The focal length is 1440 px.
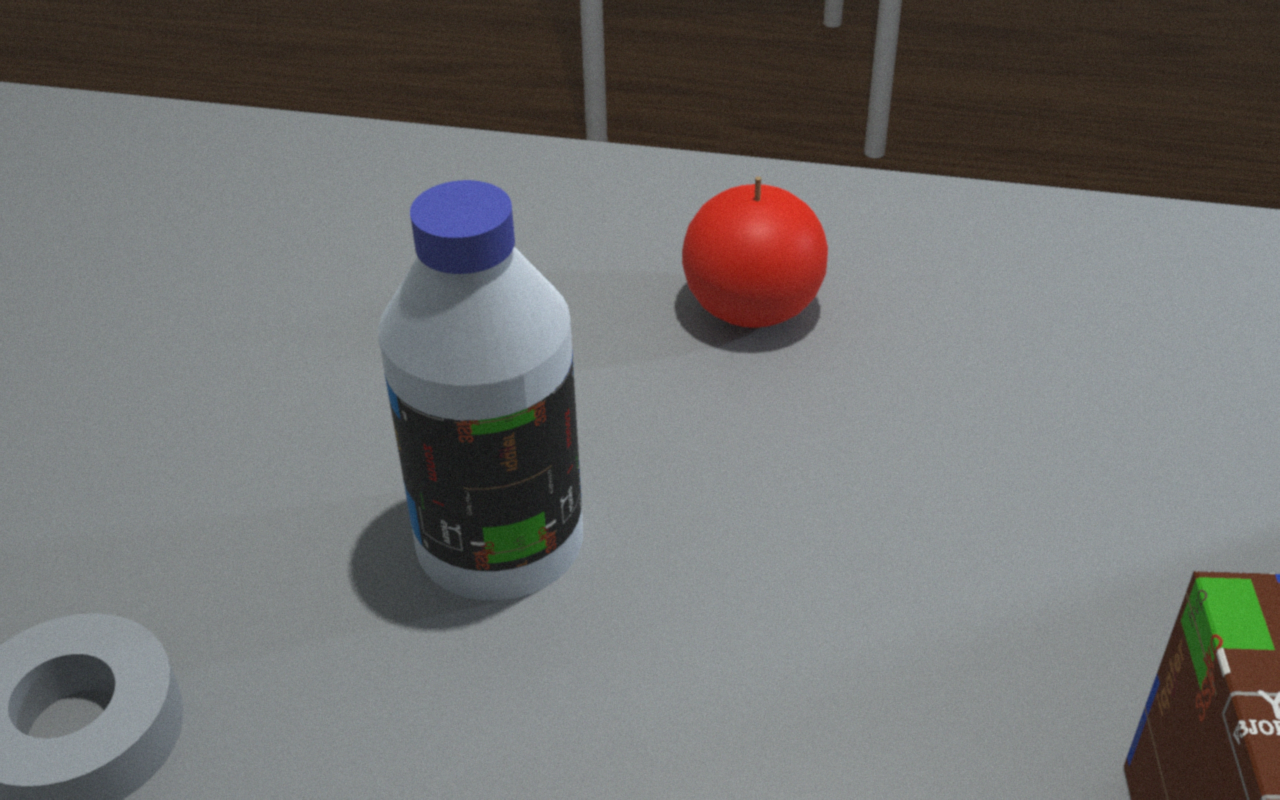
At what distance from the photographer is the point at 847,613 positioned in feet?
1.602

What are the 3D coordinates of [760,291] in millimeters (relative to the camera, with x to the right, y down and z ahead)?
(48, -43, 570)

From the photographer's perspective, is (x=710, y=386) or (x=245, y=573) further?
(x=710, y=386)

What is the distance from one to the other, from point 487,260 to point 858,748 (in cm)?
18.9

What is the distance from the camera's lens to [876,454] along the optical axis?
1.791 feet

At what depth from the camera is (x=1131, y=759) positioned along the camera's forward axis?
432mm

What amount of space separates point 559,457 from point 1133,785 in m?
0.202

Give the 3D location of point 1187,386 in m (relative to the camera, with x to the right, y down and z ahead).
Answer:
(0.218, -0.005, 0.572)

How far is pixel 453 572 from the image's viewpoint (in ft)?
1.606

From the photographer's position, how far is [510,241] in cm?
42.6

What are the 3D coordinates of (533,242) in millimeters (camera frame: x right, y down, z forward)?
(-48, -72, 653)

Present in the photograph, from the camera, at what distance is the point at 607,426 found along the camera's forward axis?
1.838 feet

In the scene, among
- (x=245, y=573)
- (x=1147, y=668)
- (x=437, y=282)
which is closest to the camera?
(x=437, y=282)

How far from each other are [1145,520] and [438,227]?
27.8cm

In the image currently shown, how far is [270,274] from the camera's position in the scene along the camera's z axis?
2.093ft

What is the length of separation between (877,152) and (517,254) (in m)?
1.590

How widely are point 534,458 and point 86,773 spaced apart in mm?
162

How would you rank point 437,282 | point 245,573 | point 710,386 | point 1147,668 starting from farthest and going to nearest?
point 710,386 > point 245,573 > point 1147,668 > point 437,282

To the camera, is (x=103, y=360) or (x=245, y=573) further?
(x=103, y=360)

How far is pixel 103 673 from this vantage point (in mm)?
461

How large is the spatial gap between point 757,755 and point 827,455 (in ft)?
0.453

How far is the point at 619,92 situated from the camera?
6.913 ft

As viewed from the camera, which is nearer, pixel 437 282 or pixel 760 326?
pixel 437 282
